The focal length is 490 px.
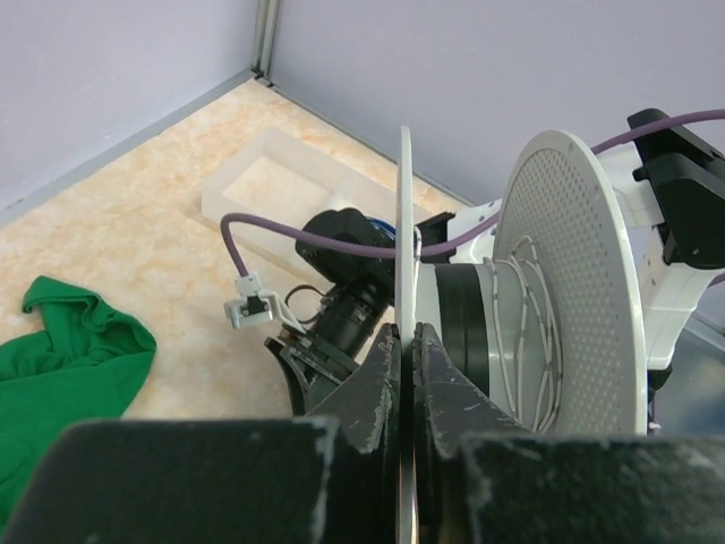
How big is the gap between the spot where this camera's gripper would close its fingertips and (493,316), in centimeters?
4.7

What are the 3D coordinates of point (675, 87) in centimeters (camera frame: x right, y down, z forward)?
(44.9, -26.5, 65.7)

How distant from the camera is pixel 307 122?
875 millimetres

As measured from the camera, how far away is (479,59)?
0.76 metres

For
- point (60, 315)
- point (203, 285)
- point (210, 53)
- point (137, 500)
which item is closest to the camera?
point (137, 500)

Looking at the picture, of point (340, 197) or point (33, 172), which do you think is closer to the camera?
point (33, 172)

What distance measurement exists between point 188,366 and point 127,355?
68mm

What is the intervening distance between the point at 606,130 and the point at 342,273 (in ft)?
1.74

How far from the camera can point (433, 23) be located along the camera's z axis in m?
0.77

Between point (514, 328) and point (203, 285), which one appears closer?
point (514, 328)

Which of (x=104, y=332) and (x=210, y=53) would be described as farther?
(x=210, y=53)

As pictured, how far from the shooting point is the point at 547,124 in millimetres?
778

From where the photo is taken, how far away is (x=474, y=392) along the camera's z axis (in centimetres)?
9.0

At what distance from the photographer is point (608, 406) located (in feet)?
0.44

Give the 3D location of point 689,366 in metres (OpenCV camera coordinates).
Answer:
(0.552, 0.160, 0.773)

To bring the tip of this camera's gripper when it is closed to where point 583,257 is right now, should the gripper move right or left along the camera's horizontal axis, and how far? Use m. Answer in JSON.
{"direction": "right", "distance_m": 0.058}

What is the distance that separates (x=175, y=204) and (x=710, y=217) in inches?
24.59

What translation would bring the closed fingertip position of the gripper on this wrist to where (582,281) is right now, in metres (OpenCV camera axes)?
(0.058, -0.016, 0.005)

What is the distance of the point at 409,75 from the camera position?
0.84 metres

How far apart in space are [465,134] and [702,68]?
0.37m

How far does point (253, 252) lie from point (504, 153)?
46.9 centimetres

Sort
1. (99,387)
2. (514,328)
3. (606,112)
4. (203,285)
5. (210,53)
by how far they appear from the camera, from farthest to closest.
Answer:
1. (210,53)
2. (606,112)
3. (203,285)
4. (99,387)
5. (514,328)

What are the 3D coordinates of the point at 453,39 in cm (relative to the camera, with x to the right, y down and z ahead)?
(14.6, -37.1, 76.5)

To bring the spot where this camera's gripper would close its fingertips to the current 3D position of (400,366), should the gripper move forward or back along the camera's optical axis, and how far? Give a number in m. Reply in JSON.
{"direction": "back", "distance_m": 0.036}

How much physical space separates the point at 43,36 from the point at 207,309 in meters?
0.34

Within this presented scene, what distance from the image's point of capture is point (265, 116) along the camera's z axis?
85.4cm

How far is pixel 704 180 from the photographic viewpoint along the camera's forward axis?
1.110 ft
